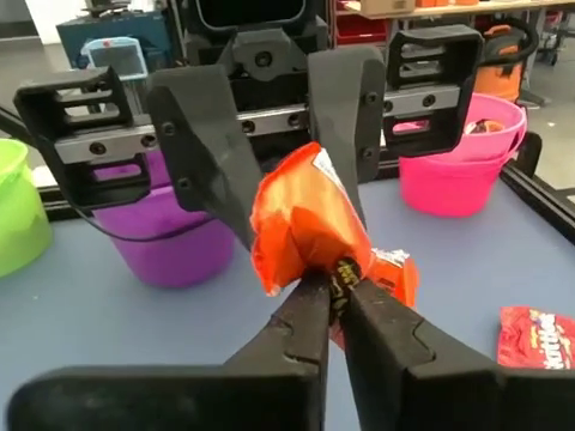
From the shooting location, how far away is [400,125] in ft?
0.619

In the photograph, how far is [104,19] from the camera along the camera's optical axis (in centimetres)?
221.8

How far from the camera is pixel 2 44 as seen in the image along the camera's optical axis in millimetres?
5073

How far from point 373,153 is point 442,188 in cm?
32.1

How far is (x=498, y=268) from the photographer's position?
1.279ft

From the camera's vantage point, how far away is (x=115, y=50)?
86.05 inches

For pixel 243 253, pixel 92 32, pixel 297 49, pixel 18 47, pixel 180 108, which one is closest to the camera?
pixel 180 108

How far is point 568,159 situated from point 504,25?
1.083 meters

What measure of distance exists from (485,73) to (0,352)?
2865mm

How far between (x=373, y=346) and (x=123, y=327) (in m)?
0.348

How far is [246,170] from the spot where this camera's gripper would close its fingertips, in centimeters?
4.5

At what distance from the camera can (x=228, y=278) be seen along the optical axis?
16.20 inches

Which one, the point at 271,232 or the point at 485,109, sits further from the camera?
the point at 485,109

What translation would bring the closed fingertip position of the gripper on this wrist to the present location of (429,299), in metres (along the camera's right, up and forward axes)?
(0.121, -0.061, 0.255)

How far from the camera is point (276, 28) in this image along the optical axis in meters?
0.164

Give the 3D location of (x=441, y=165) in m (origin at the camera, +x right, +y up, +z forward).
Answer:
(0.172, 0.056, 0.427)

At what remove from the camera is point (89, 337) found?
0.362m

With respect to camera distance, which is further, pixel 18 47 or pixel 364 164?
pixel 18 47

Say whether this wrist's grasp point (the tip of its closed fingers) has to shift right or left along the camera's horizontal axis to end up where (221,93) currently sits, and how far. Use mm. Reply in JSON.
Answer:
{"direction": "left", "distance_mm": 38}

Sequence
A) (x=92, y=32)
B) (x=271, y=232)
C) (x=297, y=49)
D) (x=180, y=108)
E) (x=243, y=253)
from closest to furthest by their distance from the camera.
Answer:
(x=271, y=232) < (x=180, y=108) < (x=297, y=49) < (x=243, y=253) < (x=92, y=32)

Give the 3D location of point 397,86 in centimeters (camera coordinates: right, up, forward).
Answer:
(5.0, 5.8, 17.4)

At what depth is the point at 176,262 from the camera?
0.372 meters

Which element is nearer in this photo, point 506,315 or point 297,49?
point 297,49

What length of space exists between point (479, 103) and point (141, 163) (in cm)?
45.9

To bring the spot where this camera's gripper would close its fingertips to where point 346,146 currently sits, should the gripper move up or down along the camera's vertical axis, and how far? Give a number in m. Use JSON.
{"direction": "up", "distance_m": 0.042}

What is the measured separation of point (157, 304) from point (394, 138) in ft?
0.980

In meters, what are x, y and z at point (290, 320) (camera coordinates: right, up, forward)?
(0.001, -0.020, 0.073)
